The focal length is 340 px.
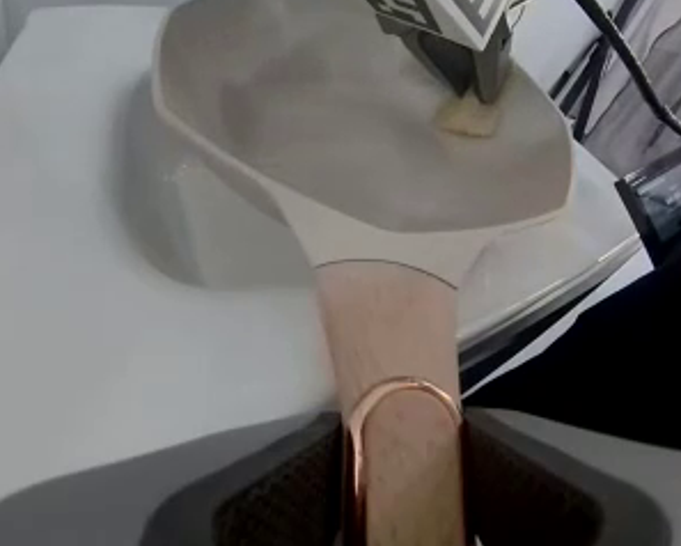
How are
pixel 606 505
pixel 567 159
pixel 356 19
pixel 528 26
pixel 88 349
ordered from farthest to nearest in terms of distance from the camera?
pixel 528 26 > pixel 356 19 > pixel 567 159 > pixel 88 349 > pixel 606 505

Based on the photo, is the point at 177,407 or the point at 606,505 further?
the point at 177,407

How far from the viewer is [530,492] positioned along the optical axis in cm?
5.7

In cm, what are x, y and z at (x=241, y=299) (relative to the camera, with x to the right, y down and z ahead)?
(-4.8, 1.3, 16.7)

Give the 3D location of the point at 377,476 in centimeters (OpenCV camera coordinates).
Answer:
(0.8, 5.1, 8.1)

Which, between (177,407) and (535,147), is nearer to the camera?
(177,407)

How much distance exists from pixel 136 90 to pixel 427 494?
28.8cm

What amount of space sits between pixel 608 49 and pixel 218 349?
0.93 meters

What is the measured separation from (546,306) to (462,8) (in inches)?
8.85

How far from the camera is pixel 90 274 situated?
0.15m

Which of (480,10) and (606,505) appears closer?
(606,505)

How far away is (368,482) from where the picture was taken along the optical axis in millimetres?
81

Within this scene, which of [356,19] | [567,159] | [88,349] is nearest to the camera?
[88,349]

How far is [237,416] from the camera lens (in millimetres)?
140

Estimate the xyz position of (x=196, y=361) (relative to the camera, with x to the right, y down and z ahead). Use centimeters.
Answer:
(-6.3, 3.8, 14.7)

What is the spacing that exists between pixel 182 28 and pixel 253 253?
16.8 cm

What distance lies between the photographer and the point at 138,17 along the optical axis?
0.880 feet

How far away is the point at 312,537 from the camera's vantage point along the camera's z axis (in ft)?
0.25

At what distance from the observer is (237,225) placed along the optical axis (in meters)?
0.21

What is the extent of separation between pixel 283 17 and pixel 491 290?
11.76 inches

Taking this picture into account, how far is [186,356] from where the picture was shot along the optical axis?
14.6 cm

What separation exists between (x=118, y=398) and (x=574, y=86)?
928 millimetres

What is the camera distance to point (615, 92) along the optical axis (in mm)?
679
